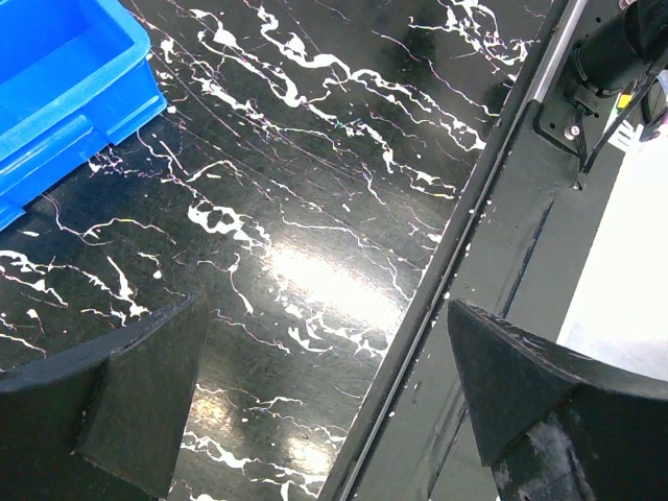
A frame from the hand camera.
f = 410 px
How far should the hand move laterally to line up with the blue bin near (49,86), in millimeters? Positive means right.
-221
How far in front of the end effector tip, along its axis, is the blue bin, in millimeters?
218
